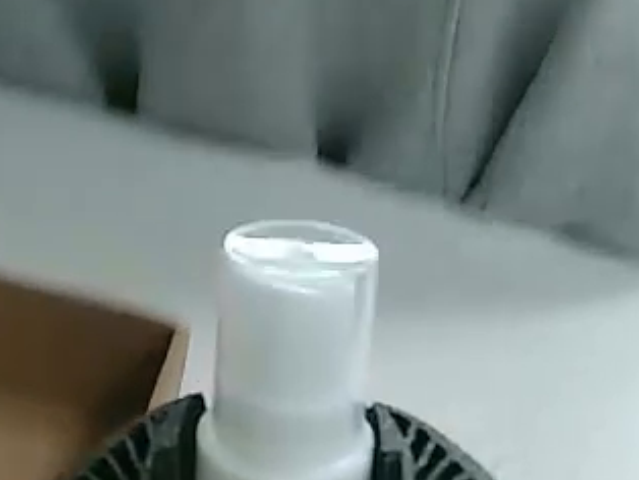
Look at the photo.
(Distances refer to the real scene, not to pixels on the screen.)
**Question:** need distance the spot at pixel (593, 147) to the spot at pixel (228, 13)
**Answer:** 19.0 cm

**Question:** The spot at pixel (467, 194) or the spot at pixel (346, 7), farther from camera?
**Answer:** the spot at pixel (467, 194)

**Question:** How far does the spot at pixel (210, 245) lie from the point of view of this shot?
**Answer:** 45.2 cm

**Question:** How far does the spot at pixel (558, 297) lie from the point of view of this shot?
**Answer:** 48.7 cm

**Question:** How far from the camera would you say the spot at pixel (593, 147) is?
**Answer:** 45.4 cm

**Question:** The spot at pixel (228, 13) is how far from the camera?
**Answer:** 45.1 cm

